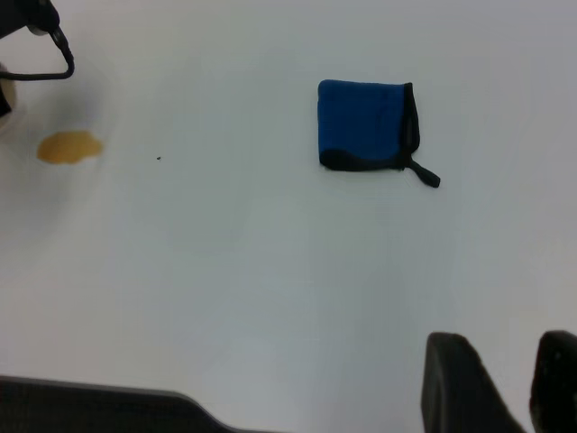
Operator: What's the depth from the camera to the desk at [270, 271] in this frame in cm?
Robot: roughly 52.1 centimeters
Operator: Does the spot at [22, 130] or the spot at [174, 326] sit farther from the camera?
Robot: the spot at [22, 130]
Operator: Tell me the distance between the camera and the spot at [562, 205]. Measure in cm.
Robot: roughly 56.4 centimeters
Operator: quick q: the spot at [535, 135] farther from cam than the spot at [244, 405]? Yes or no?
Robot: yes
